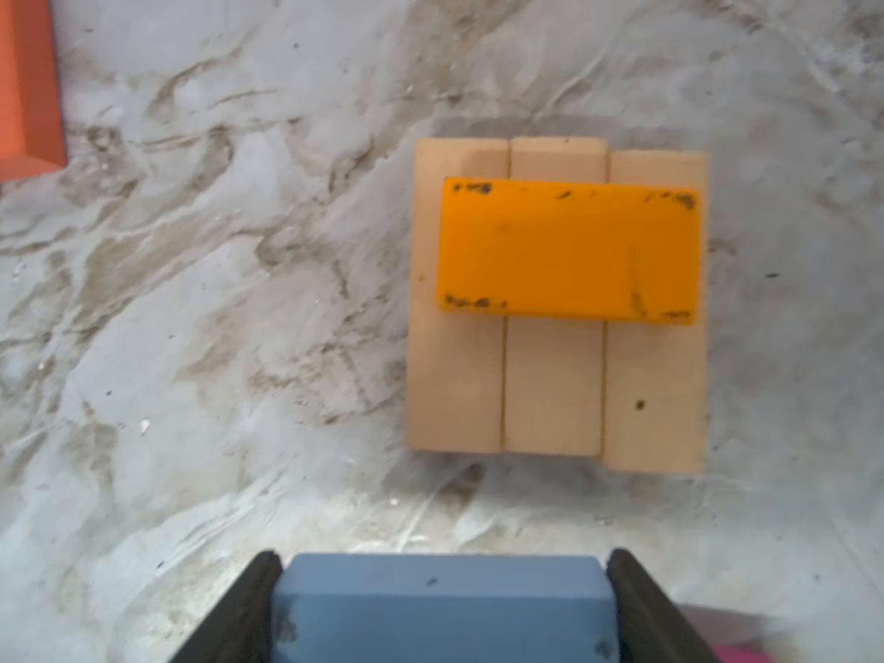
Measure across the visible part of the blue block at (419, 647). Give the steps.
True size: about 5.8 cm
Edges: (273, 647), (618, 647)
Apparent size = 618 - 273 = 345 px
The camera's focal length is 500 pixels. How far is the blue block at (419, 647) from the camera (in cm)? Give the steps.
Depth = focal length * true size / apparent size = 500 * 5.8 / 345 = 8.4 cm
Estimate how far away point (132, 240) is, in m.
0.15
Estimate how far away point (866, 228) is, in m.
0.13
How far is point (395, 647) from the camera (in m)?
0.08
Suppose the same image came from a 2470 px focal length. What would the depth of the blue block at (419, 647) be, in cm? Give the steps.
Depth = focal length * true size / apparent size = 2470 * 5.8 / 345 = 41.5 cm
